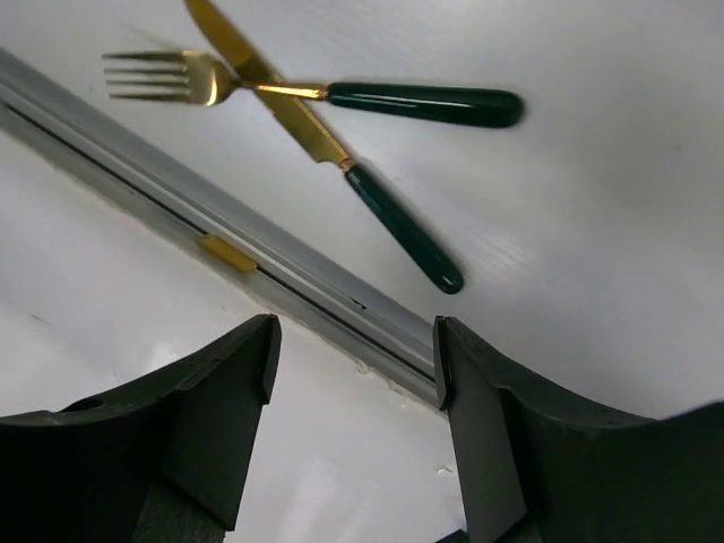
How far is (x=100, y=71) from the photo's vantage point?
0.231m

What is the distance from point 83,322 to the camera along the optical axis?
32.8cm

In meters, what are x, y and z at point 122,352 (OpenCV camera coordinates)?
(-0.188, 0.063, 0.331)

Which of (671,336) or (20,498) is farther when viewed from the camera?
(671,336)

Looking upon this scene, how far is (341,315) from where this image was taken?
0.264 meters

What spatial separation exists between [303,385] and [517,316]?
0.144 metres

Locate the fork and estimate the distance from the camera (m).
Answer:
[170, 75], 0.221 m

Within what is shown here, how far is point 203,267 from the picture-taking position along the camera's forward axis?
267 millimetres

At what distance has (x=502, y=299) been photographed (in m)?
0.228

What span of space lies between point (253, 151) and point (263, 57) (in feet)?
0.150

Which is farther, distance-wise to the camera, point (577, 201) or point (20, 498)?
point (577, 201)

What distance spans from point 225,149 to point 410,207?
0.102 metres

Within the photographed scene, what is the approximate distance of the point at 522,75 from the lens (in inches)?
7.01

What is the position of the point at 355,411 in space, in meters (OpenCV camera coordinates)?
(-0.011, 0.093, 0.288)

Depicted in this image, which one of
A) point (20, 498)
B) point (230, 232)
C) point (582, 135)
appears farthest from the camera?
point (230, 232)

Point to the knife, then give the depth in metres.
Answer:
(296, 122), 0.211 metres

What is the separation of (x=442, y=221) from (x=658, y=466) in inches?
7.19

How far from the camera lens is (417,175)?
0.210 m

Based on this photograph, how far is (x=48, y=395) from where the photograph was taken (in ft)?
1.292
